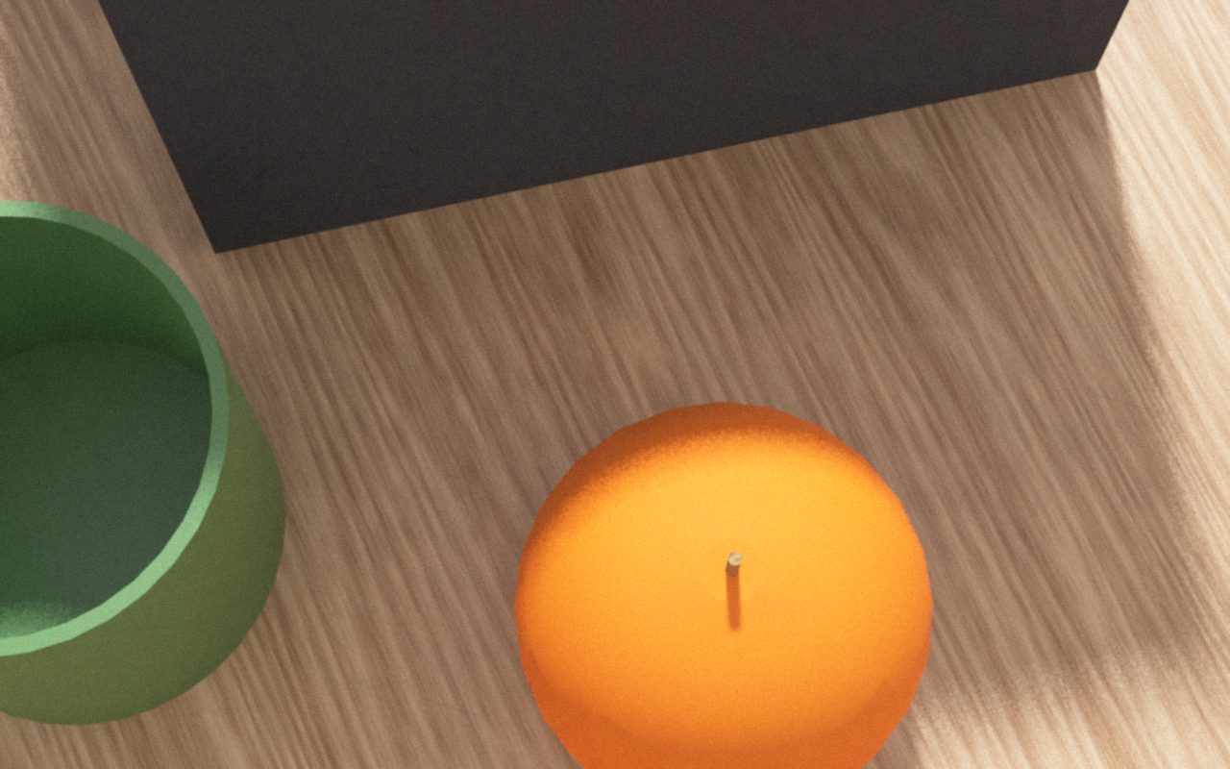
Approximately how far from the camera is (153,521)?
0.510 metres

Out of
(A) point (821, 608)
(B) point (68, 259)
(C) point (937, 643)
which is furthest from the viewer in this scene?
(C) point (937, 643)

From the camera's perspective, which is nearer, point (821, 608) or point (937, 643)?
point (821, 608)

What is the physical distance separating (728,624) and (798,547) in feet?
0.063

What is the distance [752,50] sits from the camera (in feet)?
1.609

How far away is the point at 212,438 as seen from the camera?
436 mm

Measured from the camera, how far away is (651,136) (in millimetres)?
522

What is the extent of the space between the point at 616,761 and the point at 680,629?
0.032m

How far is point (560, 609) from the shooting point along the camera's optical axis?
447mm

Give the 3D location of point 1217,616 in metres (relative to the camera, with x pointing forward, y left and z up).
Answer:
(0.510, -0.126, -0.049)

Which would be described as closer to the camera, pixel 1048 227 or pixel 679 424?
pixel 679 424

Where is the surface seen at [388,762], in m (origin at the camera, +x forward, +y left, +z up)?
(0.500, 0.047, -0.078)

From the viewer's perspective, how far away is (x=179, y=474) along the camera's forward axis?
1.683 feet

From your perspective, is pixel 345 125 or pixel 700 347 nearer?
pixel 345 125

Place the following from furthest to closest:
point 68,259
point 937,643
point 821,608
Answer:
point 937,643 > point 68,259 > point 821,608

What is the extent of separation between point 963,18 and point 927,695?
0.459 ft

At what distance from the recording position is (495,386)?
0.523m

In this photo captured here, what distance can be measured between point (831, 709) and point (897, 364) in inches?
4.24

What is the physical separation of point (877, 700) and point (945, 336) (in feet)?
0.353

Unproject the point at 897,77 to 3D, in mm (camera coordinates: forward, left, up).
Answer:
(522, -61, 66)

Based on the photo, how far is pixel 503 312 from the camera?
1.731ft

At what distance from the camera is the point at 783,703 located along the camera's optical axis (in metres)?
0.436

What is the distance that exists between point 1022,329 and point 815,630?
0.119 meters
